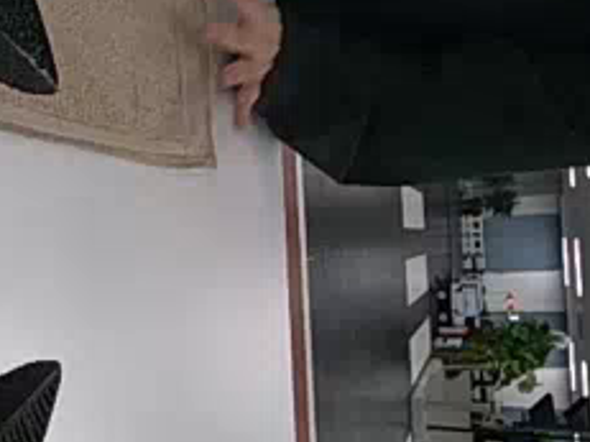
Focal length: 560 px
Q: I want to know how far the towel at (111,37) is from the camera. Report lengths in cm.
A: 36.0cm.
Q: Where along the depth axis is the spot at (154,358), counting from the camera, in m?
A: 0.393m.
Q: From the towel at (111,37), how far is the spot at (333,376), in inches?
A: 132.2in.
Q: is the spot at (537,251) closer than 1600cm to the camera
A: Yes.
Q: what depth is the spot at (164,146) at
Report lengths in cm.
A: 41.2cm.
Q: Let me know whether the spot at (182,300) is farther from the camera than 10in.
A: Yes.
